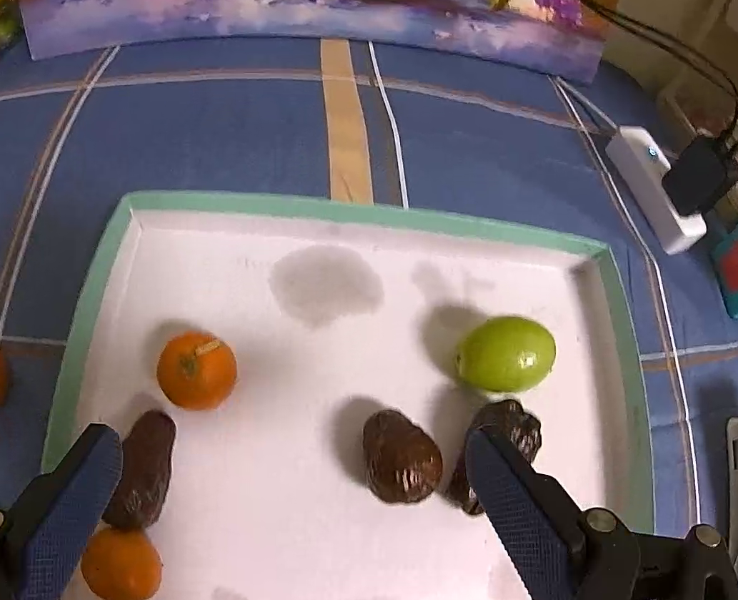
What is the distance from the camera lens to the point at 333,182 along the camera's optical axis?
25.5 cm

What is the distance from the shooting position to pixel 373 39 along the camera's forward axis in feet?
1.135

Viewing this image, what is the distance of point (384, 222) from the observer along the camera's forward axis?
230 mm

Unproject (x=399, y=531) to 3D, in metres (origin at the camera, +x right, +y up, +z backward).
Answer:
(0.017, -0.103, -0.178)

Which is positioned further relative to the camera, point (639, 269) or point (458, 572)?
point (639, 269)

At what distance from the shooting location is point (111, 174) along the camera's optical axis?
0.234 meters

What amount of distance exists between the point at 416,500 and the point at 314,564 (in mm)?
53

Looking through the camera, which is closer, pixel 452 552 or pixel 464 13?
pixel 452 552

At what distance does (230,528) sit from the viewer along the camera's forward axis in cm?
16.4

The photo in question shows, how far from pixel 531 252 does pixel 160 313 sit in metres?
0.210

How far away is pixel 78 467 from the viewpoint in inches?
2.84

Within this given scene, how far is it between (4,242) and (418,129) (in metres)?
0.287

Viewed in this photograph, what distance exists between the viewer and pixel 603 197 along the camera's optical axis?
1.014 ft

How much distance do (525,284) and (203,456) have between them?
0.656 ft

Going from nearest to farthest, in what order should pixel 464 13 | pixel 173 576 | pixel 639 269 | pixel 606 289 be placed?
pixel 173 576, pixel 606 289, pixel 639 269, pixel 464 13

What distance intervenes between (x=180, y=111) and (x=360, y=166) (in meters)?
0.134

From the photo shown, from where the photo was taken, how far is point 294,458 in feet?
0.604

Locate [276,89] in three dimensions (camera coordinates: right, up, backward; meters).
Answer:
(-0.063, 0.155, -0.290)

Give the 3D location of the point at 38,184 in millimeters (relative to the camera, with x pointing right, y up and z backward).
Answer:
(-213, 79, -221)

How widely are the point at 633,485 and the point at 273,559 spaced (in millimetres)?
189

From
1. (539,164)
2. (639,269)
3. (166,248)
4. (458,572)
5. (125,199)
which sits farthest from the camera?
(539,164)

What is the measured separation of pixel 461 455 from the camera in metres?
0.194

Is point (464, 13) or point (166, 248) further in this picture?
point (464, 13)
